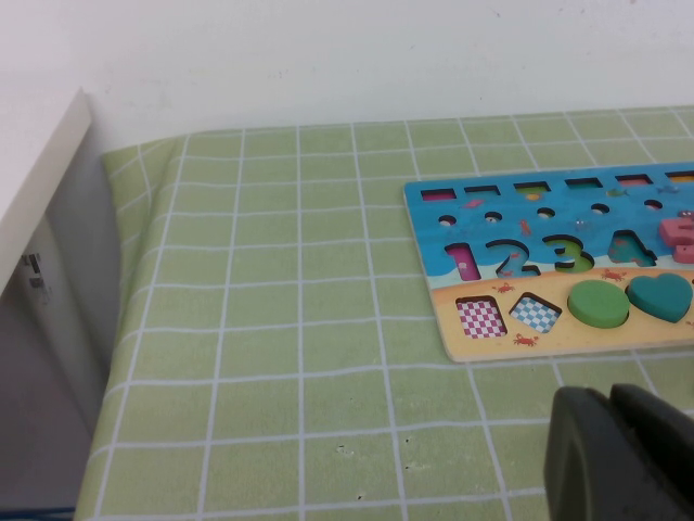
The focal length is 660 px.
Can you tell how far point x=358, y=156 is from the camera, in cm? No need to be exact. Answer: 59 centimeters
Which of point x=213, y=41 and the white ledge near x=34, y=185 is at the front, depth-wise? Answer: the white ledge near x=34, y=185
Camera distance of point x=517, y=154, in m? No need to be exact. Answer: 0.59 meters
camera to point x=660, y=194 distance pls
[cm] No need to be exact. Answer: 52 centimeters
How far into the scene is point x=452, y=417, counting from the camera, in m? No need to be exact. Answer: 0.37 meters
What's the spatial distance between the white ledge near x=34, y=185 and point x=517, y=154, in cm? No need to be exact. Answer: 39 centimeters
